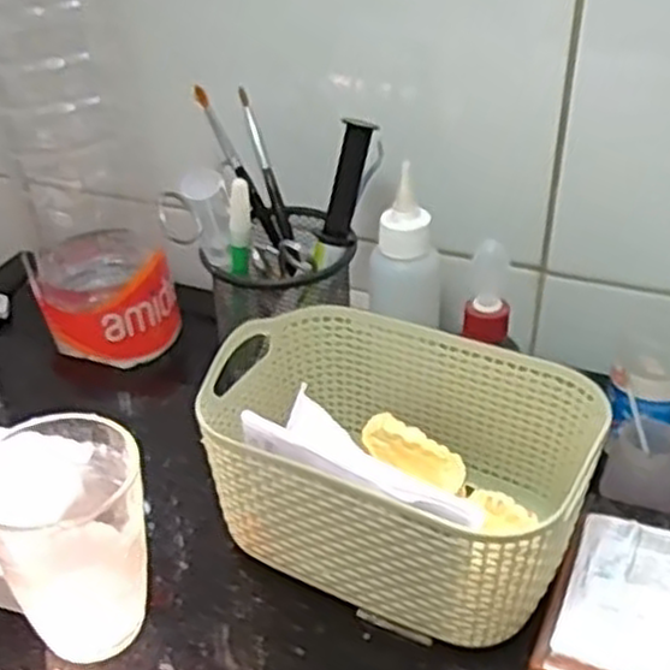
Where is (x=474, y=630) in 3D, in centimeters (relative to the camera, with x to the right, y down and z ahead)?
(5.7, 12.2, 36.4)

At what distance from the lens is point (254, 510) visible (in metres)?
0.394

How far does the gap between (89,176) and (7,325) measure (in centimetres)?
14.0

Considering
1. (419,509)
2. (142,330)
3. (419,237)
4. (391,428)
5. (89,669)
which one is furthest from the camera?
(142,330)

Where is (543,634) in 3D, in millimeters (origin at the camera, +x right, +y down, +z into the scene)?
(86, 125, 370)

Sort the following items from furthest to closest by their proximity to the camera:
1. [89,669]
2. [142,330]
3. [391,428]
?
1. [142,330]
2. [391,428]
3. [89,669]

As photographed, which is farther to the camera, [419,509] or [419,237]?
[419,237]

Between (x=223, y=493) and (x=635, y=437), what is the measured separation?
22.2 centimetres

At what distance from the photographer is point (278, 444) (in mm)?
366

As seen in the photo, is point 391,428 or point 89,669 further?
point 391,428

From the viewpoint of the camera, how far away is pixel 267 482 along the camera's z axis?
37.7cm

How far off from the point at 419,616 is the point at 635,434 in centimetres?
17.2

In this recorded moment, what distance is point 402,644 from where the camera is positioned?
0.383 meters

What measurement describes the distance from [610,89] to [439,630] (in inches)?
19.26

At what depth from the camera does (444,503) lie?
0.339 metres

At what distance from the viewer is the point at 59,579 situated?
35.4 centimetres

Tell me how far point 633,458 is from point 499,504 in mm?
94

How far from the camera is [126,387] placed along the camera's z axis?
2.028 ft

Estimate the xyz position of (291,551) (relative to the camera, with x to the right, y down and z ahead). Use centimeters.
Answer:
(-2.0, 9.8, 39.6)

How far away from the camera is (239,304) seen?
513mm

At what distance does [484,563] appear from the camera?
0.336 metres

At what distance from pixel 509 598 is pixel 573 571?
5.4cm

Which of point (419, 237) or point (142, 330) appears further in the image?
point (142, 330)
